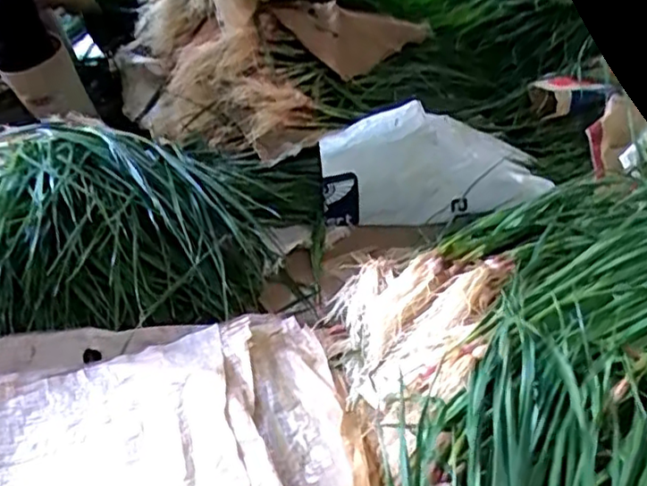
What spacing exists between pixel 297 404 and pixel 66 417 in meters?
0.31

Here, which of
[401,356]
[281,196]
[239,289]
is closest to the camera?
[401,356]

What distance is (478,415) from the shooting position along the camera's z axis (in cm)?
56.4

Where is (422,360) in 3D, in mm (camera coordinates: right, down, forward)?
(109, 129, 710)

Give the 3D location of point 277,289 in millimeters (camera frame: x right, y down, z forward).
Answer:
(-81, 82, 1133)

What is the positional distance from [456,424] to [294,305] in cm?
54.2

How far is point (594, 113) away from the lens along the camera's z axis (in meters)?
1.42

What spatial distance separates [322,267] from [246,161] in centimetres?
28.0

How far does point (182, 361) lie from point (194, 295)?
14.1cm

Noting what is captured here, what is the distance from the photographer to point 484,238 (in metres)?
0.90

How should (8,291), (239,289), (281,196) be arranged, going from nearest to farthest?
1. (8,291)
2. (239,289)
3. (281,196)

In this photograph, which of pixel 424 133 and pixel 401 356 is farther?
pixel 424 133

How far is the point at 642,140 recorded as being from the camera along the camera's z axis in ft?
4.29

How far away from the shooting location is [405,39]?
1.53 meters

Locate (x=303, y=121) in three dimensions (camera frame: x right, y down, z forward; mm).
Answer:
(-42, -255, 1348)

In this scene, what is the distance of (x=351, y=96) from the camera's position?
145.0 cm

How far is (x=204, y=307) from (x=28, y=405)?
0.28 m

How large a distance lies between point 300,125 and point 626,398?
90.8 centimetres

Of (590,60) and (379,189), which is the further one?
(590,60)

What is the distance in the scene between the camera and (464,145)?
1.30 metres

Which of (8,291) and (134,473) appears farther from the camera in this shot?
(8,291)

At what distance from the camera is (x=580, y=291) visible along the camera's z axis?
67.1 cm

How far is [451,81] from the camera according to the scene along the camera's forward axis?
155.5cm
